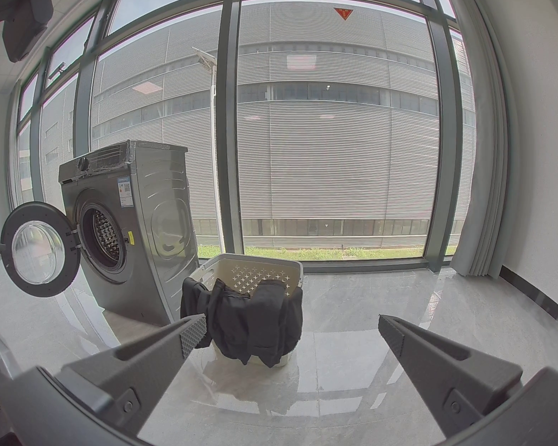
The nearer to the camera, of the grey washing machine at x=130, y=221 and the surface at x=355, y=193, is the grey washing machine at x=130, y=221.
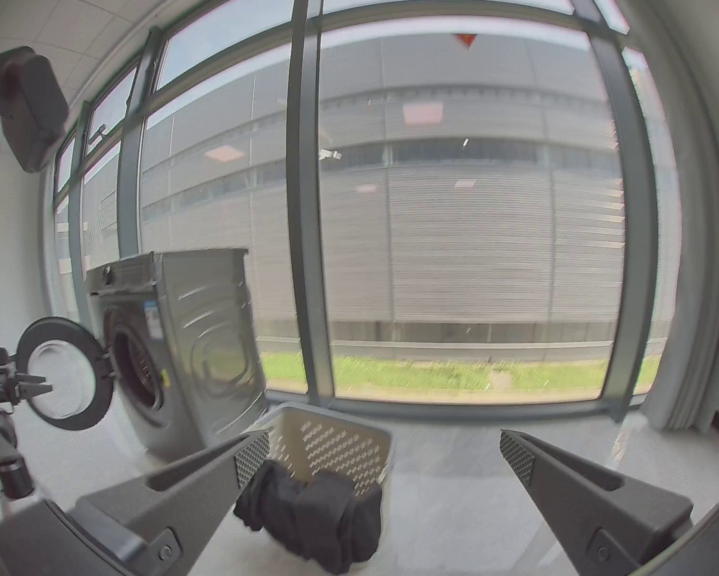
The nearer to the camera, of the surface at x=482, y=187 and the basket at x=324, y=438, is the basket at x=324, y=438.
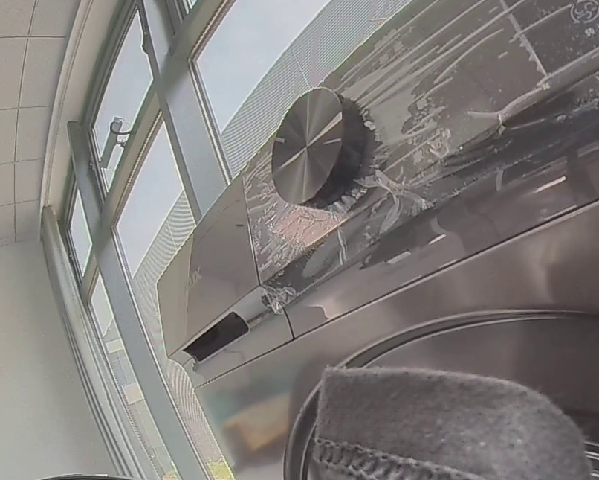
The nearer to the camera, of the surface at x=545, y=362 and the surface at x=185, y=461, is the surface at x=545, y=362.
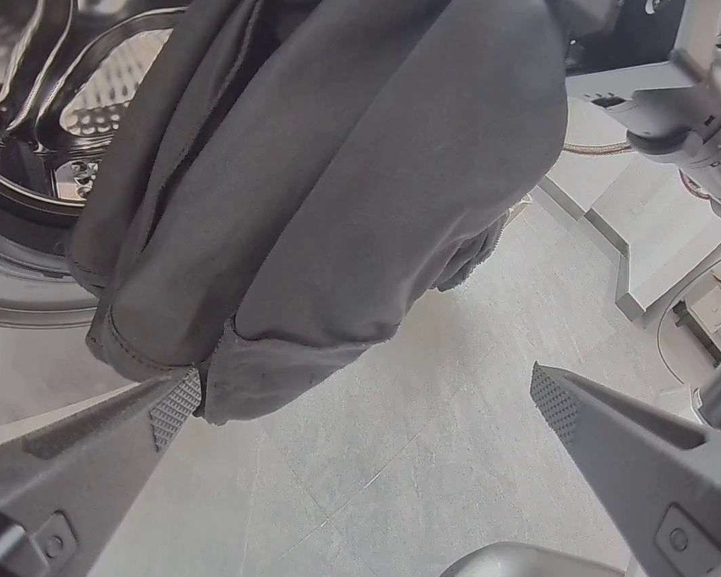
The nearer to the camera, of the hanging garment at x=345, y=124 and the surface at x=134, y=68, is the hanging garment at x=345, y=124.
